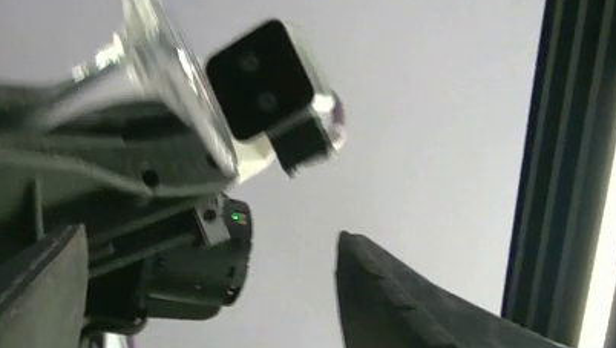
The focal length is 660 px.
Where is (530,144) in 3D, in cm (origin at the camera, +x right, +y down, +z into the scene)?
(92.1, -12.5, 291.9)

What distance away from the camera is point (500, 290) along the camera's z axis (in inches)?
37.58

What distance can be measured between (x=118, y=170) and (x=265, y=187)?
639 millimetres

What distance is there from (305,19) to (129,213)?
61.1 cm

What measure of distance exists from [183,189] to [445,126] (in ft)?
2.260

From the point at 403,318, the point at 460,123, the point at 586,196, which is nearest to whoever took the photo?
the point at 403,318

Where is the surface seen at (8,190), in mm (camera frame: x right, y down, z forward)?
(-87, 5, 182)

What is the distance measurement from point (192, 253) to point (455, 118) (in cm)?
62.0

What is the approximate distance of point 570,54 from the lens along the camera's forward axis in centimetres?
267.8

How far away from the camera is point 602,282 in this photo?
2.432 metres

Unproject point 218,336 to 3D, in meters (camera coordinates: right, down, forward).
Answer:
(-0.120, 0.214, 0.873)

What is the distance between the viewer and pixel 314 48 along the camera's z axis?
0.813 m

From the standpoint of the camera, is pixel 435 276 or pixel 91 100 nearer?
pixel 91 100

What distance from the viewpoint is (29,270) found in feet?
0.351

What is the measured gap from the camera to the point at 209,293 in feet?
1.100

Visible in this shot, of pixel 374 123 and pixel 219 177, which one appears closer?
pixel 219 177

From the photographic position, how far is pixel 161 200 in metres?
0.234

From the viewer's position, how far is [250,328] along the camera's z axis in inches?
34.69

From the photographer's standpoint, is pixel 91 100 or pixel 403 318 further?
pixel 91 100

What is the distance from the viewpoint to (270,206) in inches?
33.36

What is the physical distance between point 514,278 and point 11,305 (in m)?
3.100

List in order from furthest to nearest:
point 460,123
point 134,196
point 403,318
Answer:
point 460,123, point 134,196, point 403,318

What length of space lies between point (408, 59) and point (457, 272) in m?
0.298
